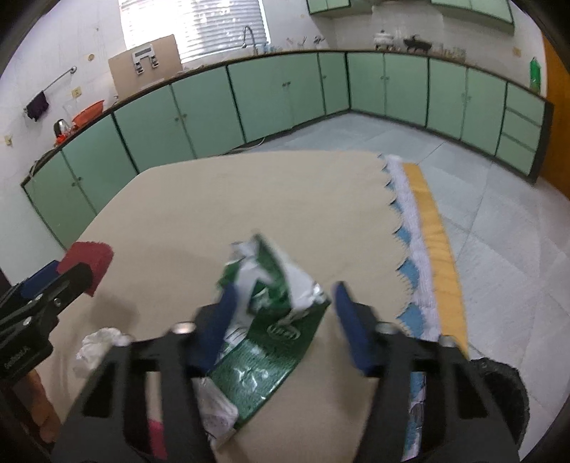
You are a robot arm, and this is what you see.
Input: Estimate depth: the surface at 452,228. Reply in plain English.
Output: Close to 0.78m.
Input: camera to the surface at 299,272 distance pls
Reply in plain English.
Output: Its depth is about 0.10m.
Input: between the surface at 446,109 and the surface at 425,196 which is further from camera
Reply in plain English.
Output: That would be the surface at 446,109.
Input: Is the surface at 109,186 nearer to the point the photo was taken from than the surface at 407,235?
Output: no
Input: depth from camera for the surface at 157,121
Reply in plain English.
Output: About 1.14m.
Input: Distance of the surface at 425,196 relative to the surface at 157,121? Reply in plain English.
Output: roughly 1.56m
